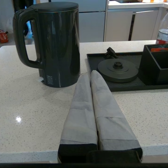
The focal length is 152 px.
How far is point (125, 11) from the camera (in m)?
1.810
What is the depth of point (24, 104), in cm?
42.2
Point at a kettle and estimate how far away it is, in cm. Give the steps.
Location: (56, 44)
Opposite edges: (15, 46), (79, 44)
Span in the image = sqrt((79 - 15)^2 + (46 - 44)^2) = 64 px
Real span ≈ 17.4 cm
Distance = focal length * real span / span in the image = 152 * 17.4 / 64 = 41.3 cm
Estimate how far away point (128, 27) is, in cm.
192.7
